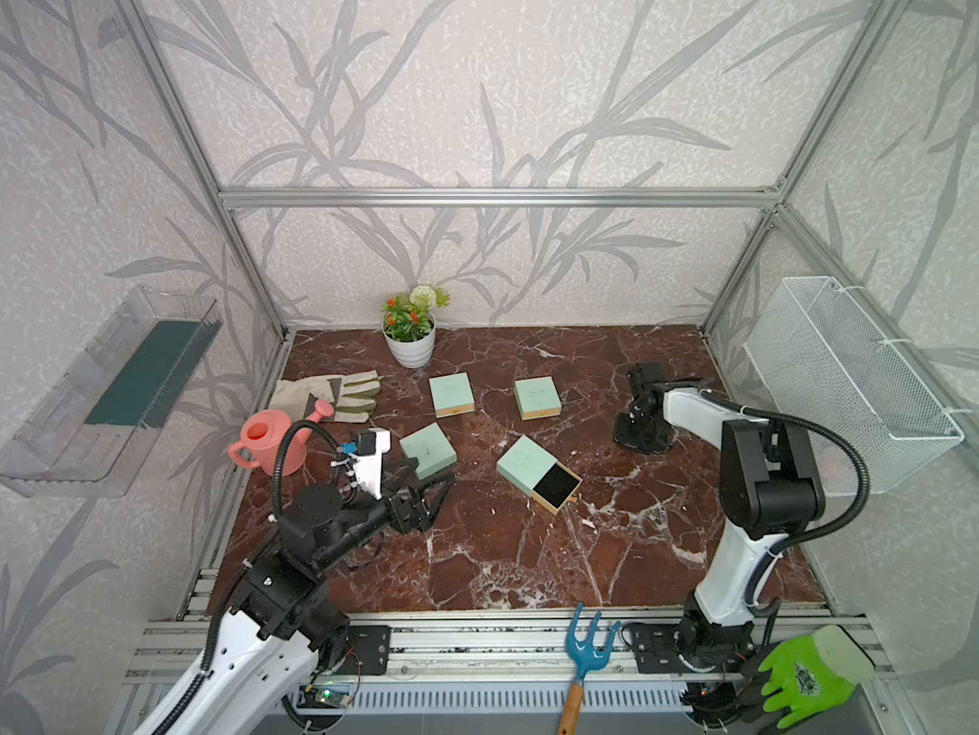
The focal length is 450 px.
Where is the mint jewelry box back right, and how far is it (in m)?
(538, 398), 1.055 m
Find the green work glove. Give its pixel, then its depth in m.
(813, 674), 0.715 m
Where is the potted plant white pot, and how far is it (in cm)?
(418, 353), 109.5 cm
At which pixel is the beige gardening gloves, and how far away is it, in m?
(352, 396), 1.076 m
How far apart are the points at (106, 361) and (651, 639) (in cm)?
98.4
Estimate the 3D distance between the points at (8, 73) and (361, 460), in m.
0.641
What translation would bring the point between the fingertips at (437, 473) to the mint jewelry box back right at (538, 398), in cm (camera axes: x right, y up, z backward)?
20.5, 8.9, -36.8
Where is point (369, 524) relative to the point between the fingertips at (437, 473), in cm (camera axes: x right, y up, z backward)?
-8.2, -4.7, 9.0
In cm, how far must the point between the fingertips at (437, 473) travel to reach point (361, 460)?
13.2
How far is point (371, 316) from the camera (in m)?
1.246
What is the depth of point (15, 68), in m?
0.558
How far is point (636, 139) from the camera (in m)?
0.900
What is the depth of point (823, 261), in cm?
83.4
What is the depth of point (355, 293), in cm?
118.9
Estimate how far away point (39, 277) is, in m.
0.591
